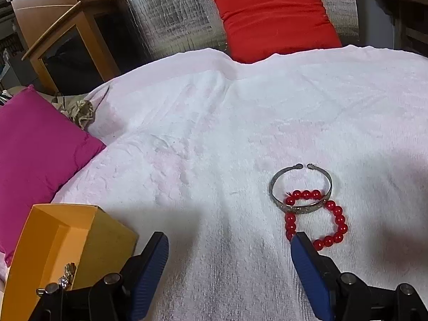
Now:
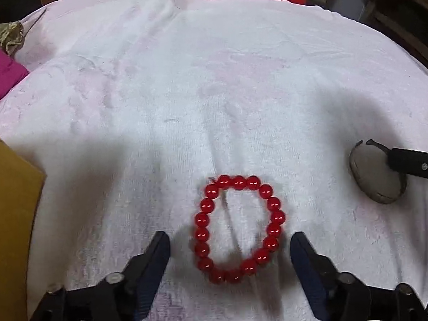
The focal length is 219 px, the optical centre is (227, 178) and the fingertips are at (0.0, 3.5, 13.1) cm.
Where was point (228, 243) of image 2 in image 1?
[280, 283]
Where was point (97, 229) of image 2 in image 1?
[182, 275]
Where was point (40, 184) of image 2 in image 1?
[134, 243]
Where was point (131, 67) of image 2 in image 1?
[199, 147]
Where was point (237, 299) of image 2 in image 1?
out of view
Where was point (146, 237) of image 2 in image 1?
[218, 281]
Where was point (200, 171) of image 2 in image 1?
[258, 233]
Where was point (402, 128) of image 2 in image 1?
out of view
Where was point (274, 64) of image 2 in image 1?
[314, 129]
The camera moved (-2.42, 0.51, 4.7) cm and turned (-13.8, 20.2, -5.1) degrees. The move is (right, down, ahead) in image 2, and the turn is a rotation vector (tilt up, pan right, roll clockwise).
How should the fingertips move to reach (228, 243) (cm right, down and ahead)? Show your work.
In image 1: (280, 283)
Lens distortion: too large to triangulate
Estimated depth ≈ 12.7 cm
Right of the camera = (x - centre x) * depth / focal length = (228 - 227) * 12.7 / 219 = 0.1 cm
Down from the camera = (y - centre y) * depth / focal length = (243 - 178) * 12.7 / 219 = 3.8 cm
Offset = (right, down, depth) - fingertips = (0.1, 3.8, 12.7) - (0.0, 3.5, 13.1) = (0.1, 0.3, -0.4) cm
Between the fingers? yes
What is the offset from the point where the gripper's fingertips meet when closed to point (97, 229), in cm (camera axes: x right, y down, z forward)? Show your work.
In image 1: (182, 275)
Lens distortion: too large to triangulate
Estimated depth ≈ 12.4 cm
Right of the camera ≈ -8.6 cm
Down from the camera ≈ 3.3 cm
Offset = (right, down, depth) - fingertips = (-8.6, 3.3, 12.4) - (0.0, 3.5, 13.1) = (-8.6, -0.2, -0.7) cm
Between the fingers? no
